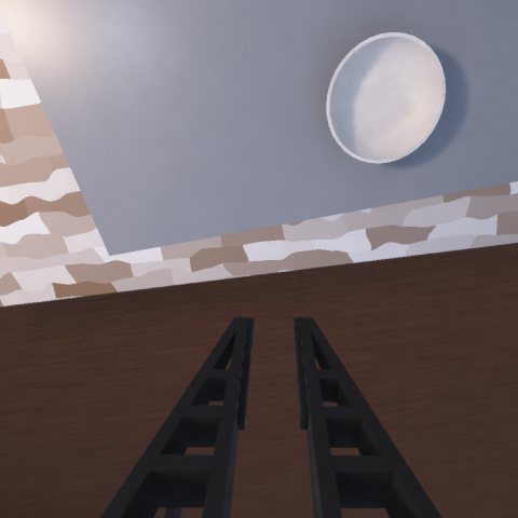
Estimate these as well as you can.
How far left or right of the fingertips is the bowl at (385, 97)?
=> right by 10.7cm
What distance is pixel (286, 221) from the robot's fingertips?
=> approximately 27.7cm
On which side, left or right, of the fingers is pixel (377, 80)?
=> right
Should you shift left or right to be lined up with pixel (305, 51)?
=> right
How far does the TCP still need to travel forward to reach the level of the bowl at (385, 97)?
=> approximately 26.7cm
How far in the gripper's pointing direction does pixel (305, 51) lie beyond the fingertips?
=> approximately 27.0cm
